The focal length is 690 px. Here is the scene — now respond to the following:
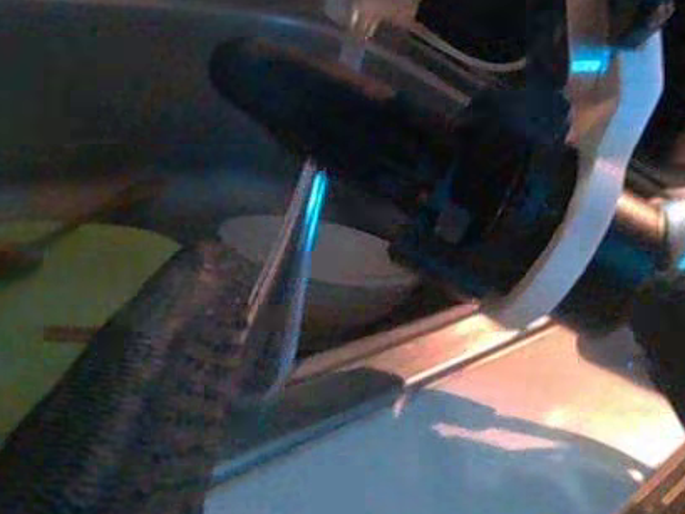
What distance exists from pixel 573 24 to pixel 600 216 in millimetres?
56

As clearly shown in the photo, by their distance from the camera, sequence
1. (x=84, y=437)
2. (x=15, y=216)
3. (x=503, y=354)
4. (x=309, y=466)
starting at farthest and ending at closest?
(x=15, y=216) → (x=503, y=354) → (x=309, y=466) → (x=84, y=437)

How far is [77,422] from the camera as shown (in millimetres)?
66

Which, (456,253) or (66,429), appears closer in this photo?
(66,429)

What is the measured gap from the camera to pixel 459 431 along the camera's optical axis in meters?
0.238

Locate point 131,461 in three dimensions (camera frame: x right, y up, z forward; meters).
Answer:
(-0.020, -0.019, 0.065)

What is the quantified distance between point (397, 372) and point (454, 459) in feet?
0.122

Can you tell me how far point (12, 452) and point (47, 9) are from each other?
470 millimetres

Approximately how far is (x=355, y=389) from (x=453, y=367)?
1.80 inches

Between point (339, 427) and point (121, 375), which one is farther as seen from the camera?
point (339, 427)

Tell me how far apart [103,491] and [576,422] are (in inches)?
9.09

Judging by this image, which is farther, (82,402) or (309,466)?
(309,466)

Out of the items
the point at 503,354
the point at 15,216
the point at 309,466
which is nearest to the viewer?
the point at 309,466

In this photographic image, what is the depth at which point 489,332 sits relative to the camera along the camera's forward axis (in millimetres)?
282

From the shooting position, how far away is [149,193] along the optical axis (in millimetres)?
564

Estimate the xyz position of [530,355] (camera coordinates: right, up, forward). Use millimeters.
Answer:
(79, -42, 283)

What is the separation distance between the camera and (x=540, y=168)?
19.5 centimetres

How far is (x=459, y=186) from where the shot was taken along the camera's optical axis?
0.211 metres

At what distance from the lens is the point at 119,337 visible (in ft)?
0.248

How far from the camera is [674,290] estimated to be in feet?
0.314

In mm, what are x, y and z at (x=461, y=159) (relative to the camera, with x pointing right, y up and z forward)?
(37, 30, 210)

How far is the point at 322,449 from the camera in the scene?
0.707ft

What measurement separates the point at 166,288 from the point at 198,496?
0.026m
